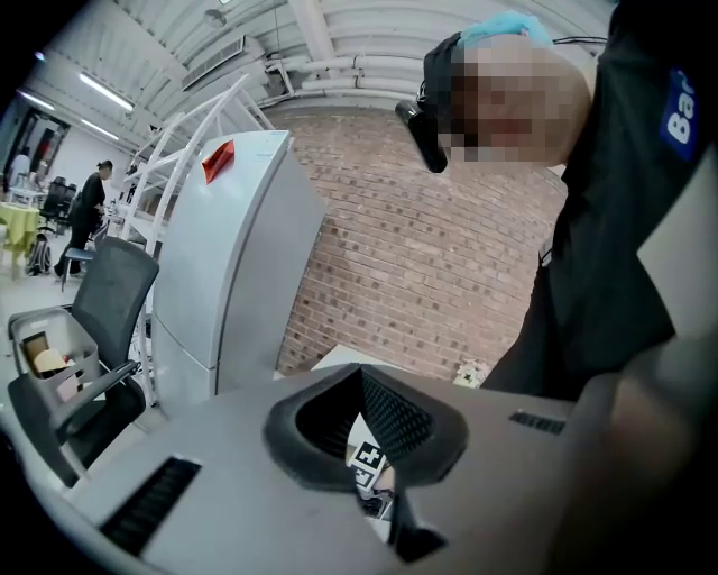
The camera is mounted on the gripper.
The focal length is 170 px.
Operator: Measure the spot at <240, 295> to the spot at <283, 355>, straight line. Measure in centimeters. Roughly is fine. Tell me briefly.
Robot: Straight line: 66 cm.
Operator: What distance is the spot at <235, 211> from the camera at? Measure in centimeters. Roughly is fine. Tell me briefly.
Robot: 43 cm, roughly.
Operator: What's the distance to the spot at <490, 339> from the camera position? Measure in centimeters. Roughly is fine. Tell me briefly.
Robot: Close to 84 cm.
